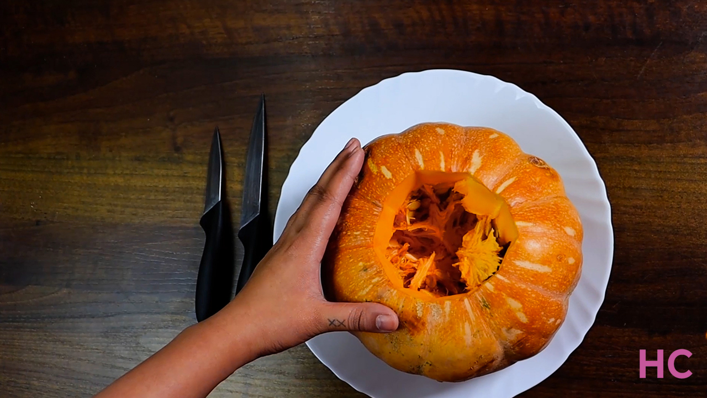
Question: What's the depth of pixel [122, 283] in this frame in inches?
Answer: 26.3

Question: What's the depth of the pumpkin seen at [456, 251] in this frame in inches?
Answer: 21.4

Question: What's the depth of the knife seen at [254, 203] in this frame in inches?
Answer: 24.9

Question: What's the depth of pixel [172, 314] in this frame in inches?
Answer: 25.7

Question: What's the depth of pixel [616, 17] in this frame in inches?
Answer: 25.0

